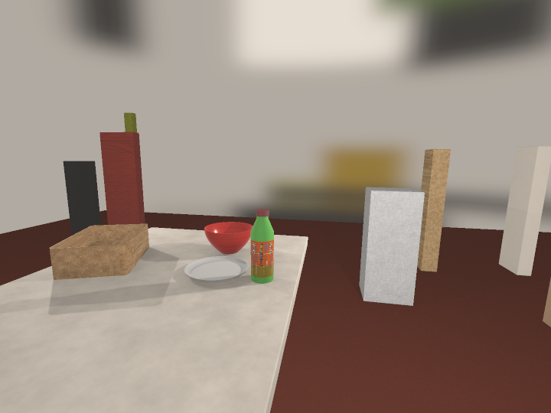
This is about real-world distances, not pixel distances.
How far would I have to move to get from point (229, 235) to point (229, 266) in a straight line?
Approx. 9.1cm
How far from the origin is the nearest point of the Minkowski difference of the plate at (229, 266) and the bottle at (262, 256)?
Approx. 1.8cm
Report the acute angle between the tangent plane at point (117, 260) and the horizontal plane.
Approx. 90 deg
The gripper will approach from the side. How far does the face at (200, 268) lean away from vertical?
Approx. 88 deg
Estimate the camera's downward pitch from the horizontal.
Approx. 10 deg
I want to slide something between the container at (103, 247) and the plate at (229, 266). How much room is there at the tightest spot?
Approx. 13.6cm
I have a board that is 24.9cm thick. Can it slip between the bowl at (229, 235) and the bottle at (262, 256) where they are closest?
No
